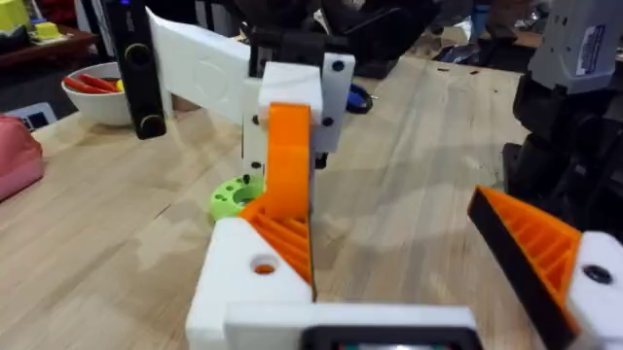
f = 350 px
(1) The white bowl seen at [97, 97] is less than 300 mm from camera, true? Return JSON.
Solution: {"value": false}
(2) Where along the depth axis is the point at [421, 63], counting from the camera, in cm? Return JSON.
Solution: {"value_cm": 88.0}
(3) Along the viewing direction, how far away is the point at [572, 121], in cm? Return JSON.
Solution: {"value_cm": 35.1}
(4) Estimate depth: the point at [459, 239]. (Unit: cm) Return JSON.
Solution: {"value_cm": 39.5}
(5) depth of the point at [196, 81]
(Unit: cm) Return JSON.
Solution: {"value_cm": 27.2}
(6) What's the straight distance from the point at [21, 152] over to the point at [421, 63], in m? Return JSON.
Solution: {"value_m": 0.814}
